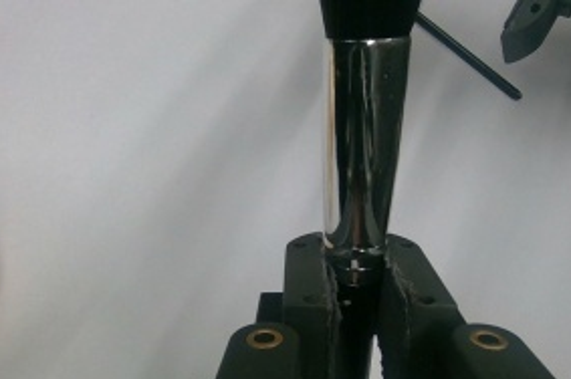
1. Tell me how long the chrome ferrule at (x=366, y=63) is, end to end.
5cm end to end.
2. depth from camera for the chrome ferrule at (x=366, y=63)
It's 8cm away.
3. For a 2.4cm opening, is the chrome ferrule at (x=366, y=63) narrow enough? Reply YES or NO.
YES
